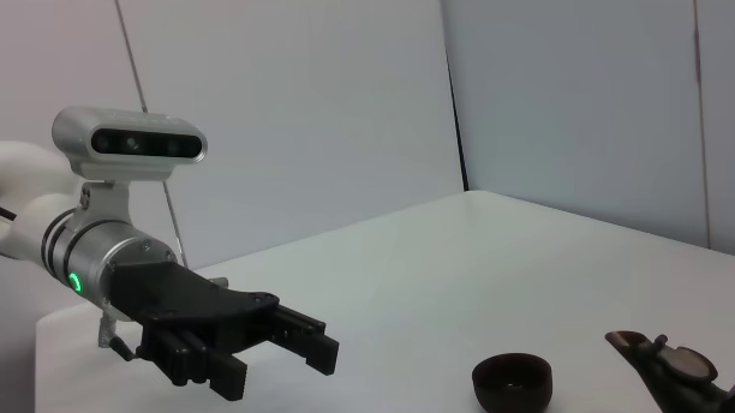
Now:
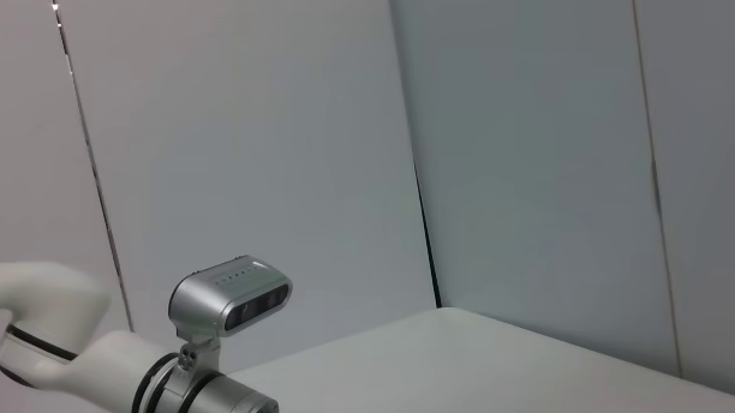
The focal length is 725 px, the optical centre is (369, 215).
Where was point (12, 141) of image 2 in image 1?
[42, 12]
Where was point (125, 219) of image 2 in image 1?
[156, 95]
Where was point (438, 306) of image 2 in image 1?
[465, 190]
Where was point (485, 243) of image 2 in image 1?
[514, 123]
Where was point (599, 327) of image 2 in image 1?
[628, 202]
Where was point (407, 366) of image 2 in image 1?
[435, 242]
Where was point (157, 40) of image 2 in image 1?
out of view
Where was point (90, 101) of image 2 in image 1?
out of view
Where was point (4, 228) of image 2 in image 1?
[38, 101]
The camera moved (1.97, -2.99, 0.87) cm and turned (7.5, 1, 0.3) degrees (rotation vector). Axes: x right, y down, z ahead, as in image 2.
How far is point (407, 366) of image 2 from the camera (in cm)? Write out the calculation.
Same point in image 1: (435, 242)
Lens distortion: small
Corrected for the turn = (435, 242) rotated by (-7.5, -1, -0.3) degrees = (423, 338)
Shift in y = 338 - 366 = -28 px
Pixels from centre = 338 - 215 = 123 px
Depth = (focal length × move down - pixels from centre × move ahead) / shift = (725 × (-2.99) - 123 × 0.87) / (-28) = (-2167.75 - 107.01) / (-28) = -2274.76 / (-28) = 81.2 cm
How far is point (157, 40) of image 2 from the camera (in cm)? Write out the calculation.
Same point in image 1: out of view, so can't triangulate
Estimated depth ≈ 82.4 cm
